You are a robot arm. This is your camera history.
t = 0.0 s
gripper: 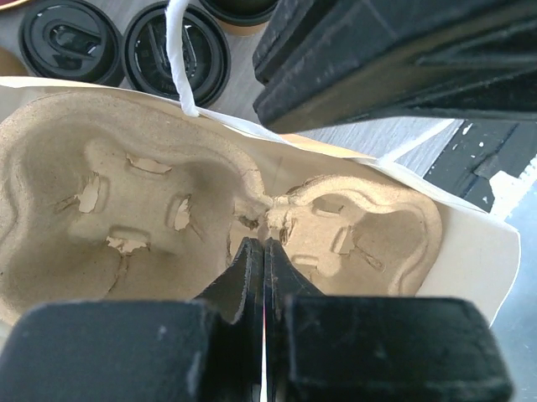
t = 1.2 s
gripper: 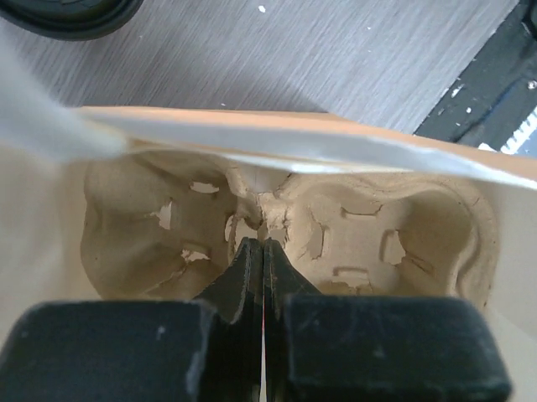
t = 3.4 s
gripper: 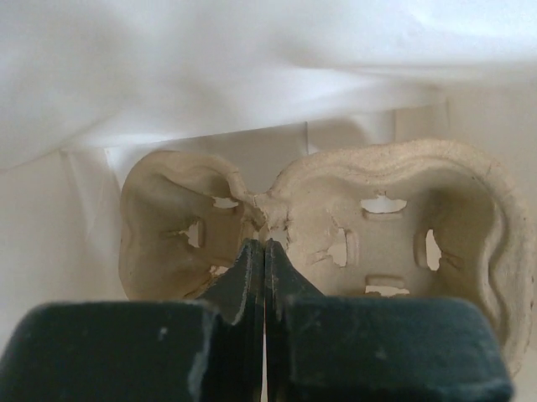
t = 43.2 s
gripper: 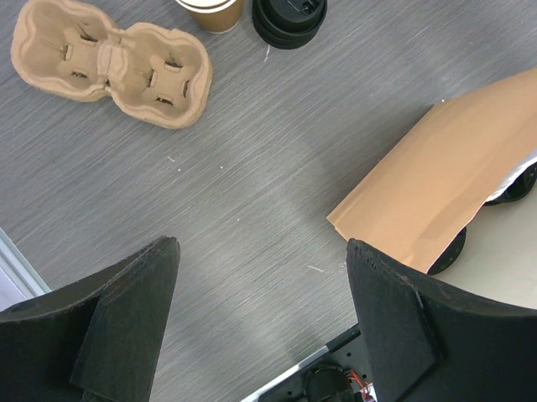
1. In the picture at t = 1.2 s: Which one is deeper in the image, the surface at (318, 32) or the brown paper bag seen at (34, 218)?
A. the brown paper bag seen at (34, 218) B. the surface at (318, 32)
B. the surface at (318, 32)
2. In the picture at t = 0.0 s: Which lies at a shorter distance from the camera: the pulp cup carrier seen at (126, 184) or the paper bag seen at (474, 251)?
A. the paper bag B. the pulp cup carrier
A. the paper bag
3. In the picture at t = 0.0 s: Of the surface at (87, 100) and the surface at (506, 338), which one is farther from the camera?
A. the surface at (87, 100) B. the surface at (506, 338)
B. the surface at (506, 338)
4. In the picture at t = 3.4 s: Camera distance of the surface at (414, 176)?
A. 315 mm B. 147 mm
B. 147 mm
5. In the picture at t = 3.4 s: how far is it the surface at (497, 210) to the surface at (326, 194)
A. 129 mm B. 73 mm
B. 73 mm
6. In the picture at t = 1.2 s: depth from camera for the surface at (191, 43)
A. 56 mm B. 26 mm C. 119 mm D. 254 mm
D. 254 mm
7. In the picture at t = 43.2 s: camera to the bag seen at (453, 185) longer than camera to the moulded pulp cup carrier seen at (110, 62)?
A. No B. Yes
A. No
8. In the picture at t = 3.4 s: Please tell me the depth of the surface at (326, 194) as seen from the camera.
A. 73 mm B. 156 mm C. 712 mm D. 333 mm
B. 156 mm
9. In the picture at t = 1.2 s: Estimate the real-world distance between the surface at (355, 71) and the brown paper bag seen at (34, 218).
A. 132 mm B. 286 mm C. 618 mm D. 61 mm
B. 286 mm
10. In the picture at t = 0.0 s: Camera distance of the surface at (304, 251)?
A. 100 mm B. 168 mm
B. 168 mm
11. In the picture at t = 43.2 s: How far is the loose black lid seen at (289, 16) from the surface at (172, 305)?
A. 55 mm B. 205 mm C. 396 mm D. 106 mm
C. 396 mm
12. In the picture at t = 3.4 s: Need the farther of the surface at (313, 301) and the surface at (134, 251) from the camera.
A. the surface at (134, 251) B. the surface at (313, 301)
A. the surface at (134, 251)
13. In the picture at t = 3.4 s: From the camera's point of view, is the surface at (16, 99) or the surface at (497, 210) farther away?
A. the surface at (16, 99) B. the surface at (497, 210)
A. the surface at (16, 99)
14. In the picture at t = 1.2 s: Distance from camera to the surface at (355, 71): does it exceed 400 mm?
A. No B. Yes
A. No
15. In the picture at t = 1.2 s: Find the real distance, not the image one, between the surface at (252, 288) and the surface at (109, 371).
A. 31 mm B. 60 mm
B. 60 mm
